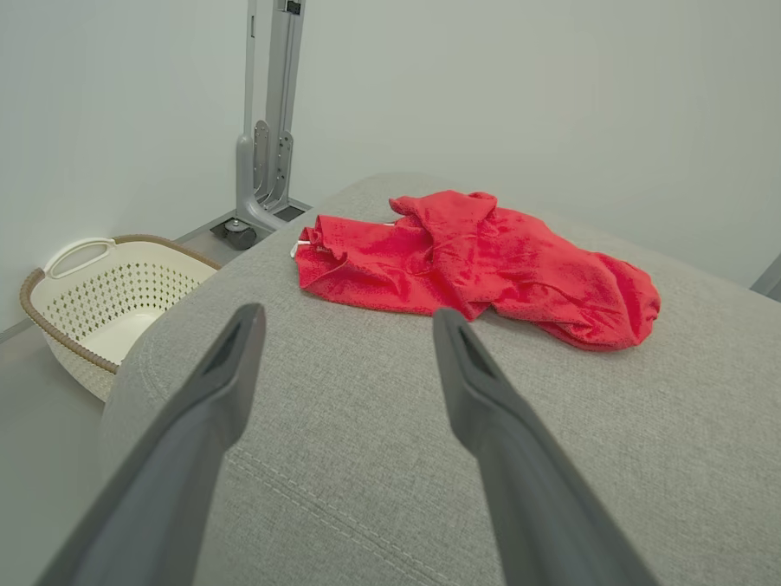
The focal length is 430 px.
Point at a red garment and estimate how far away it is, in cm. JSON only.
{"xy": [468, 257], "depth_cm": 31.6}
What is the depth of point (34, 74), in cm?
45.8
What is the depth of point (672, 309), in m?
0.363
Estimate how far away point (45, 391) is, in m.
0.544
